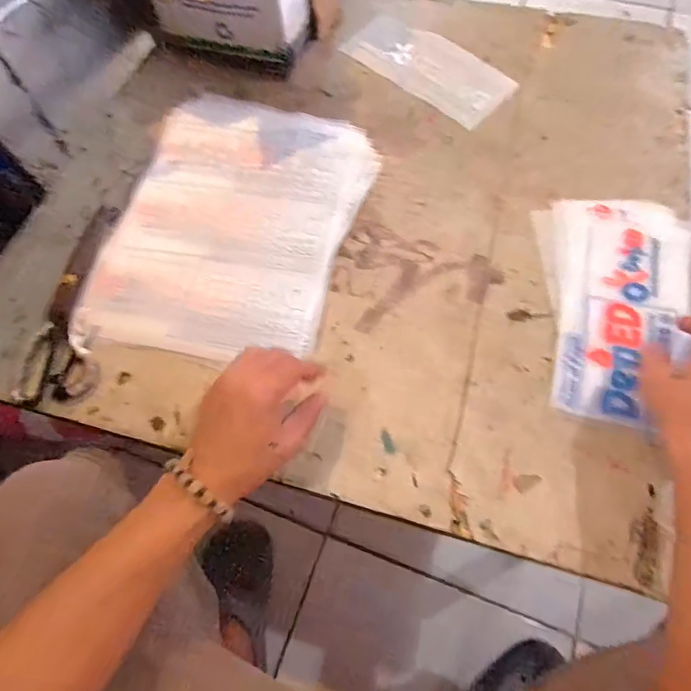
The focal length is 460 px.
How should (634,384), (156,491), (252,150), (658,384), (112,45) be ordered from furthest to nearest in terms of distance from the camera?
(112,45), (252,150), (634,384), (658,384), (156,491)

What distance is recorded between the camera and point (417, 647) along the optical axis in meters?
0.73

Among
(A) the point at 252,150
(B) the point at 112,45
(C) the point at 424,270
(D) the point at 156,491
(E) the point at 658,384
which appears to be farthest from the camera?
(B) the point at 112,45

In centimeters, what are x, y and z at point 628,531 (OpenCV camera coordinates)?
(24.2, 15.8, 39.8)

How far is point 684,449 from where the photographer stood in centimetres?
35.9

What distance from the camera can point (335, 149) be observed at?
601 mm

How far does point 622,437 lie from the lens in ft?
1.40

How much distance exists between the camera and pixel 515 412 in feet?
1.47

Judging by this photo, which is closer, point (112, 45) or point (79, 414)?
point (79, 414)

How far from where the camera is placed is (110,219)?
1.807 feet

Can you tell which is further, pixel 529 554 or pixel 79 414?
pixel 79 414

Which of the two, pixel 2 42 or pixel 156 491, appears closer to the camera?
pixel 156 491

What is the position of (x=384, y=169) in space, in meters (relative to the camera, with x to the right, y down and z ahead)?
(0.050, -0.228, 0.590)

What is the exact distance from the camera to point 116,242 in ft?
1.73

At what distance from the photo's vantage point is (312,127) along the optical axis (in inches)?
24.23

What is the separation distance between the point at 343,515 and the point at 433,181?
548mm

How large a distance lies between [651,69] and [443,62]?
0.28 m

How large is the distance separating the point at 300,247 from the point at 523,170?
0.30 m

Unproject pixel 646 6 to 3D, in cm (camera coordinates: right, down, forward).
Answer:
(80.5, -90.4, 119.8)

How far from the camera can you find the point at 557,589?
0.73 m

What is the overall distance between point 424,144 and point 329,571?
667mm

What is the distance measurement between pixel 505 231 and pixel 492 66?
0.29 metres

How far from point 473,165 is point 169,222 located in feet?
1.27
